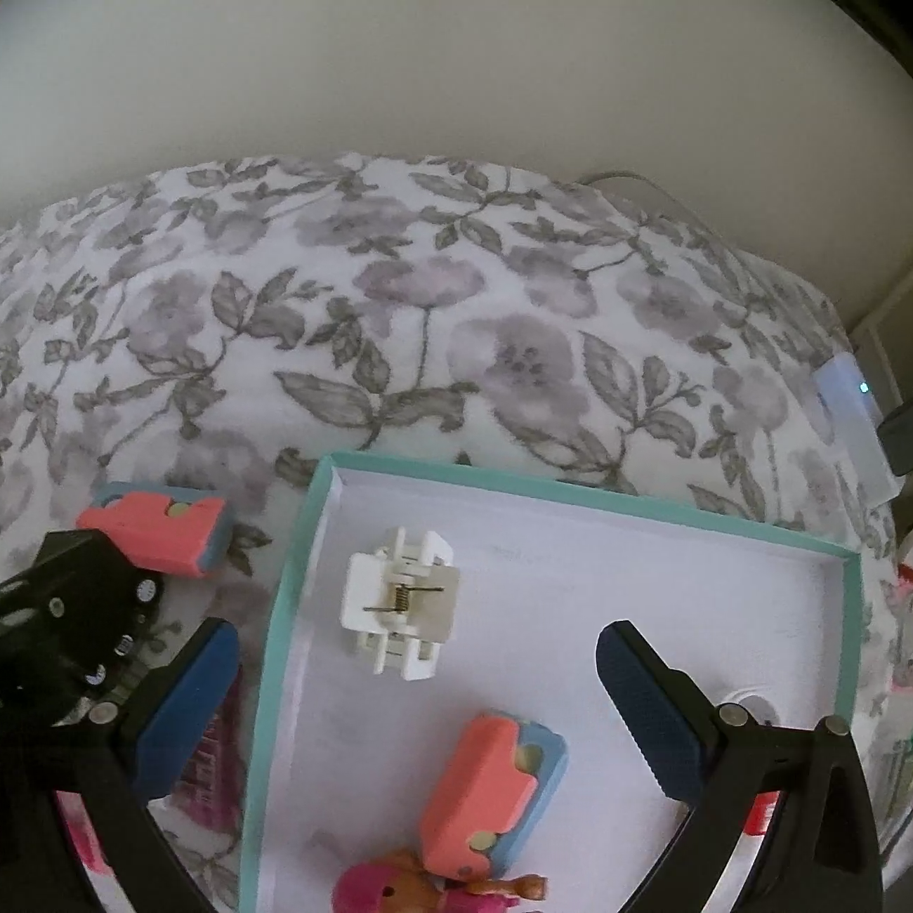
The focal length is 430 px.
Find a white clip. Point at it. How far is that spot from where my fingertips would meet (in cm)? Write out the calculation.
Where the fingertips would meet: pixel (417, 614), depth ≈ 12.9 cm
White clip: pixel (400, 590), depth ≈ 12.8 cm
Forward = object depth - fingertip depth = 12.8 - 12.9 = -0.1 cm
Right of the fingertips ≈ -0.5 cm
Down from the fingertips ≈ -0.8 cm
Straight-line distance = √(forward² + right² + down²) = √((-0.1)² + (-0.5)² + (-0.8)²) = 0.9 cm
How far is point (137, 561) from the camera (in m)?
0.15
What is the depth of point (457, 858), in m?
0.12
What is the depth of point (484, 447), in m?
0.19
